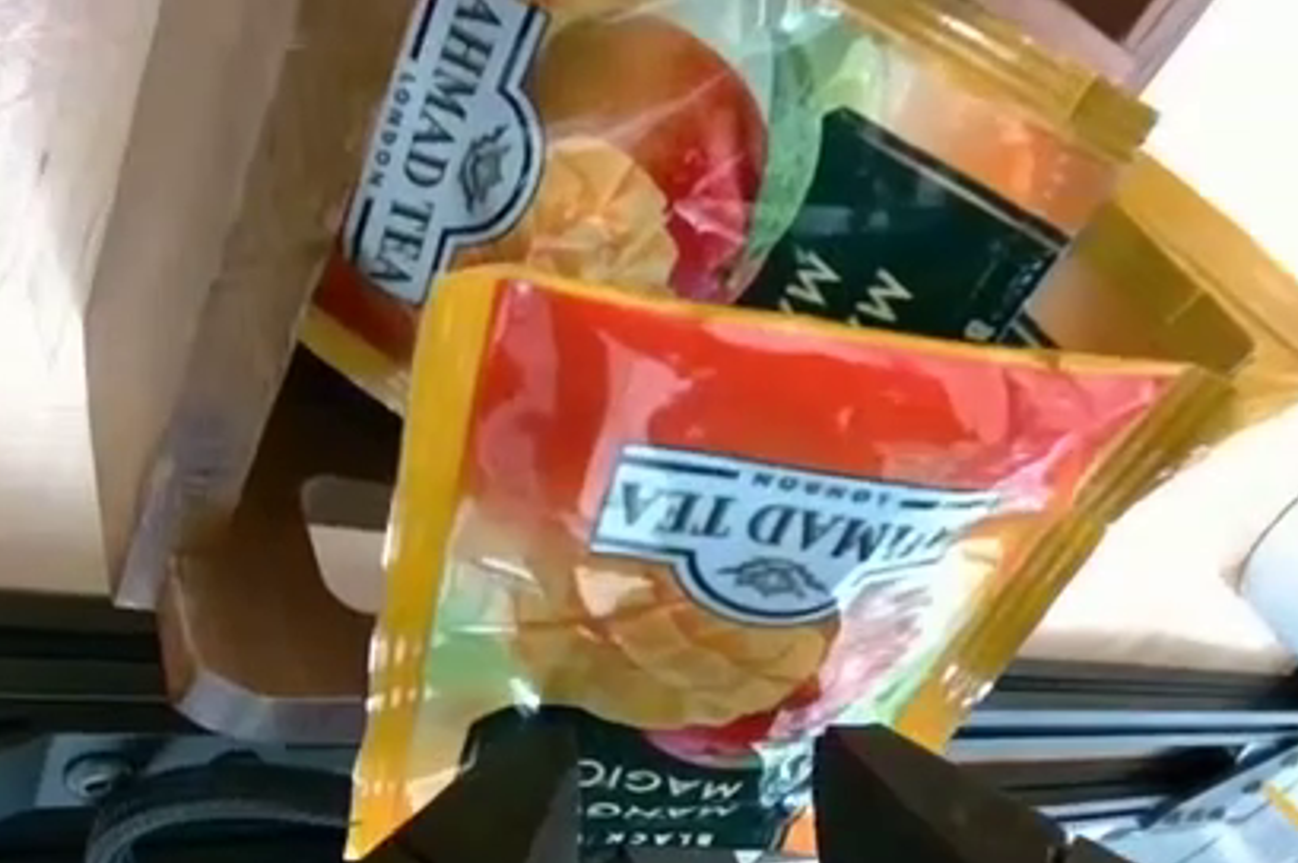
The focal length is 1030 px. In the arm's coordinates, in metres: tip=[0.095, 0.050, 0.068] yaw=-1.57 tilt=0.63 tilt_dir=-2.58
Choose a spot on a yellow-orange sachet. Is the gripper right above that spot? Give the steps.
Yellow-orange sachet: pixel (750, 534)
Where the gripper would land: (695, 741)
Gap right in the image ≈ 0.005 m
Gap up in the image ≈ 0.026 m
Image right, in the arm's axes = (cos(yaw), sin(yaw)) = (cos(-1.57), sin(-1.57)) = (0.001, -1.000)
Image up, in the arm's axes = (-sin(yaw), cos(yaw)) = (1.000, 0.001)
Move = gap right · image right + gap up · image up = 0.005 · (0.001, -1.000) + 0.026 · (1.000, 0.001) = (0.026, -0.005) m
Goal = tip + move = (0.095, 0.050) + (0.026, -0.005) = (0.121, 0.045) m
Distance to move = √(0.026² + (-0.005)²) = 0.026 m
Lined up (within 0.02 m)? 0.026 ≥ 0.02, so no
